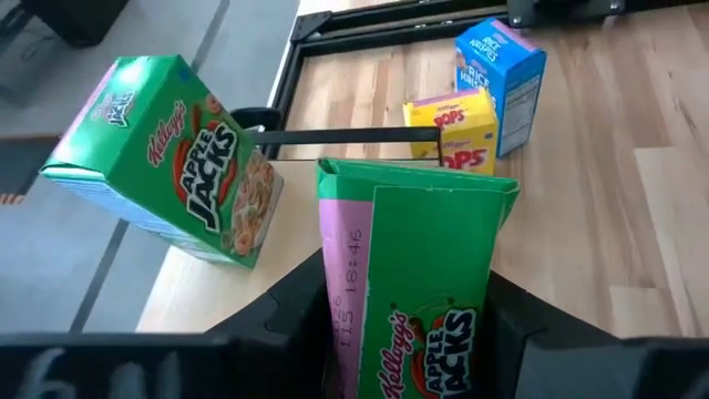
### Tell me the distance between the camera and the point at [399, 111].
~470mm.

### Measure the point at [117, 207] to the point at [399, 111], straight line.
~364mm.

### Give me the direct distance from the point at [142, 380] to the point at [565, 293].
~358mm.

